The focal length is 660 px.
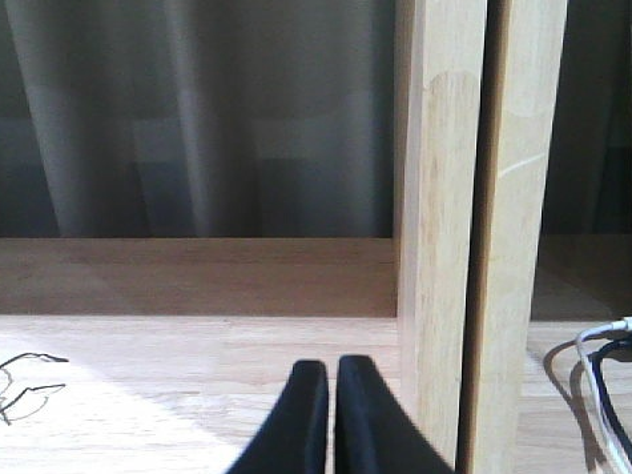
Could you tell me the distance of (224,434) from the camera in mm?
355

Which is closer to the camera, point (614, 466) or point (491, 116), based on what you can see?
point (491, 116)

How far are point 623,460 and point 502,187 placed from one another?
174 mm

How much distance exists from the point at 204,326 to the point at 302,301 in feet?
0.24

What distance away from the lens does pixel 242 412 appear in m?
0.37

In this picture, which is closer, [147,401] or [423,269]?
[423,269]

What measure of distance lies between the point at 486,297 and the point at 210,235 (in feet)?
1.43

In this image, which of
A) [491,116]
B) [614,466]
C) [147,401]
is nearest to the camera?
[491,116]

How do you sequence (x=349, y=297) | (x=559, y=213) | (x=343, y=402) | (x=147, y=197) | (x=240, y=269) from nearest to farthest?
(x=343, y=402)
(x=349, y=297)
(x=240, y=269)
(x=559, y=213)
(x=147, y=197)

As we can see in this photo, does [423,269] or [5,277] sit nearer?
[423,269]

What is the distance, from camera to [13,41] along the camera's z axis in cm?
60.2

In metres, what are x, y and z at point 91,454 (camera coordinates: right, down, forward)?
(-0.117, 0.113, 0.347)

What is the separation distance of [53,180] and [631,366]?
510mm

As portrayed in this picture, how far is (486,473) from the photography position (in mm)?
278

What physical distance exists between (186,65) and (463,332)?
0.41 m

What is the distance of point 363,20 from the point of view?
0.56 m

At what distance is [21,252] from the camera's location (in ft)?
1.88

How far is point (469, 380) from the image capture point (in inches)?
10.36

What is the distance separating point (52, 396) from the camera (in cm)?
39.2

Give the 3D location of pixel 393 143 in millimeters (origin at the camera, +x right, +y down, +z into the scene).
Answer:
(69, -84, 587)

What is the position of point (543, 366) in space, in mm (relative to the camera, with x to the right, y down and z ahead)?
(137, 78, 396)

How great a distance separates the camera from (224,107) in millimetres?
604

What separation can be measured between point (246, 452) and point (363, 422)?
0.054 feet
